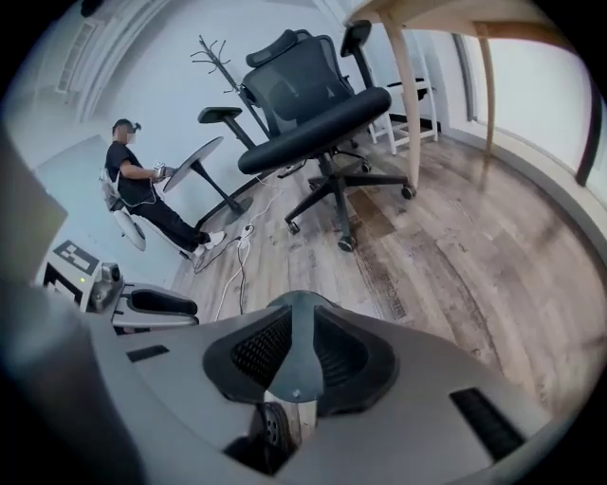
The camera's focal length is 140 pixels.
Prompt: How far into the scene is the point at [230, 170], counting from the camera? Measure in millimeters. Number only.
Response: 1745

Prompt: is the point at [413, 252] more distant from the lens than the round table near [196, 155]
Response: no

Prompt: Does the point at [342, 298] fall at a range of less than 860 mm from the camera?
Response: yes

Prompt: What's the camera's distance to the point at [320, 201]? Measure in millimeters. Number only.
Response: 904

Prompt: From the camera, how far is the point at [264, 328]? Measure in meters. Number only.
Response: 0.074

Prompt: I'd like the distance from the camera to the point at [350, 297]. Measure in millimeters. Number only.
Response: 459

